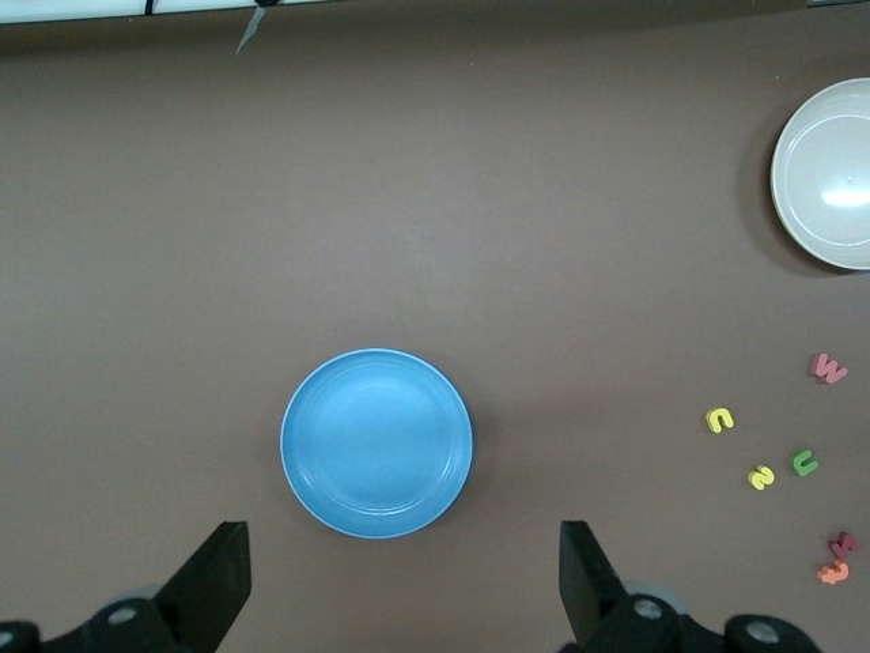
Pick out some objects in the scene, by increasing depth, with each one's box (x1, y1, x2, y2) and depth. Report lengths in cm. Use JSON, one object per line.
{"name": "white plate", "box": [771, 79, 870, 269], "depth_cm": 55.8}
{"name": "blue plate", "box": [280, 350, 473, 539], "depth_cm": 56.2}
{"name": "pink letter", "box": [812, 354, 848, 384], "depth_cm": 56.4}

